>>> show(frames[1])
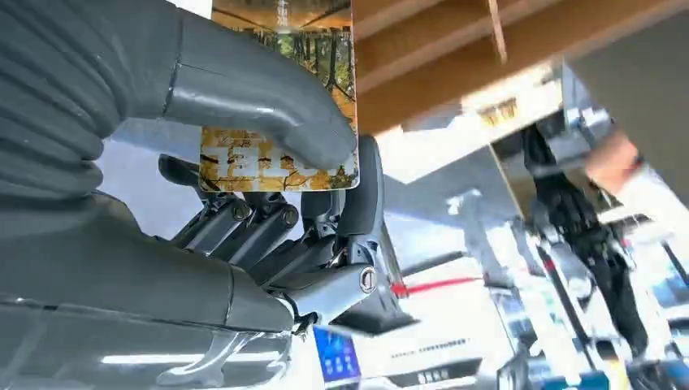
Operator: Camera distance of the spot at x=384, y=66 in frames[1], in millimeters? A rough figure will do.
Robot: 206
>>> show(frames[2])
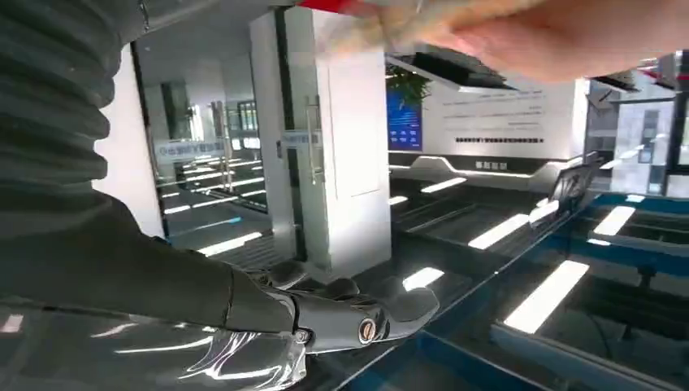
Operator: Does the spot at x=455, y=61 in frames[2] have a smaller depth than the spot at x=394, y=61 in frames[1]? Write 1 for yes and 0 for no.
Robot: 0
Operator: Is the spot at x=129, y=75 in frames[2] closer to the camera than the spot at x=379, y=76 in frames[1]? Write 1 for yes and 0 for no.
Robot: 0
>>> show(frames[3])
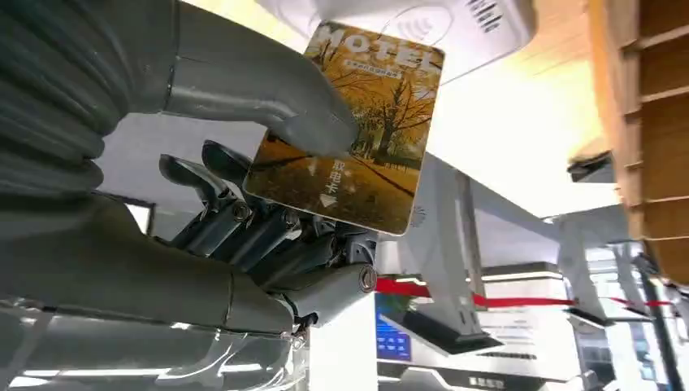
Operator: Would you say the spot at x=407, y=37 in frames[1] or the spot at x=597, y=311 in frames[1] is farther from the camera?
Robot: spot at x=597, y=311 in frames[1]
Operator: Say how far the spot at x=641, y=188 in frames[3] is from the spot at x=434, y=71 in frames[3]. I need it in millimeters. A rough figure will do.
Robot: 97
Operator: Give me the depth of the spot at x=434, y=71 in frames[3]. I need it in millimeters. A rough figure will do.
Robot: 141
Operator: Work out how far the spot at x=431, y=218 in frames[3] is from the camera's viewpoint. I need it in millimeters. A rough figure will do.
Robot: 1460
